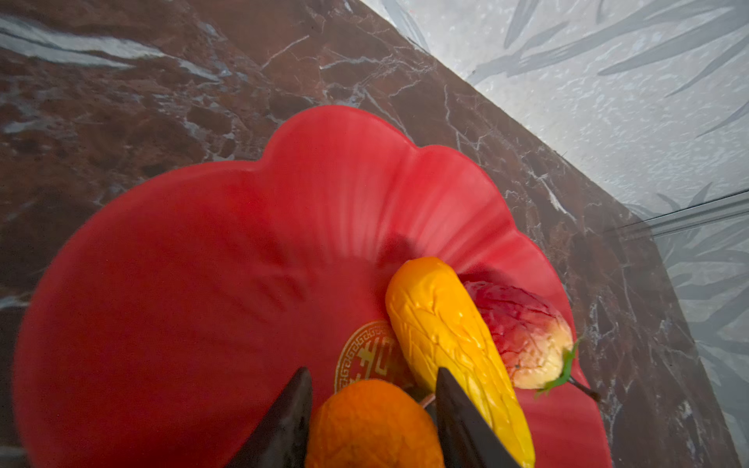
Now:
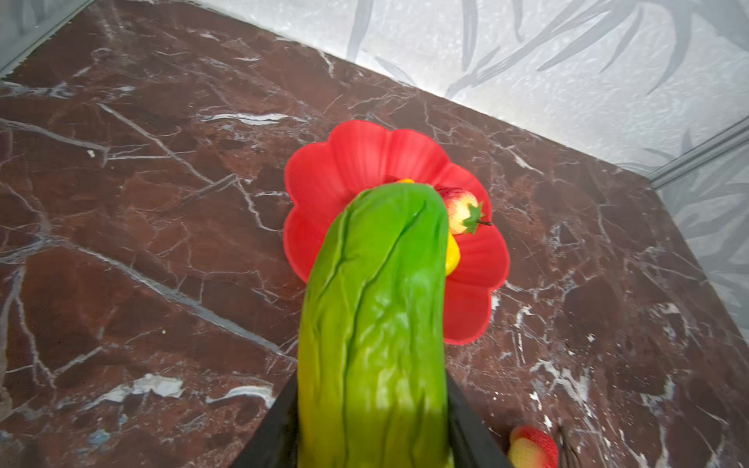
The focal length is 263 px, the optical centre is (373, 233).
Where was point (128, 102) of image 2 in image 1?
out of view
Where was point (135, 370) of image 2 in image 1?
out of view
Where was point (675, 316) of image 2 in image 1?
[690, 420]
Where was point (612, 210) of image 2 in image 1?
[632, 273]
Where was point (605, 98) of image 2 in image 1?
[654, 130]
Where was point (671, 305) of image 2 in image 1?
[686, 404]
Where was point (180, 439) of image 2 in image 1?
out of view
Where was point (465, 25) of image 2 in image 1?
out of view
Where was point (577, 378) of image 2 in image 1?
out of view
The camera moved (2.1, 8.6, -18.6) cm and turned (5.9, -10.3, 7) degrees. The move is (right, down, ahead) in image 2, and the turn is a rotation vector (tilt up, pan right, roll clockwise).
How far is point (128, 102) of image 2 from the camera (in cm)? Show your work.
Same point in image 1: out of view, so can't triangulate
Estimated depth ≈ 28.7 cm
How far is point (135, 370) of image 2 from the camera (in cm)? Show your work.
Same point in image 1: out of view, so can't triangulate
Estimated depth ≈ 19.4 cm
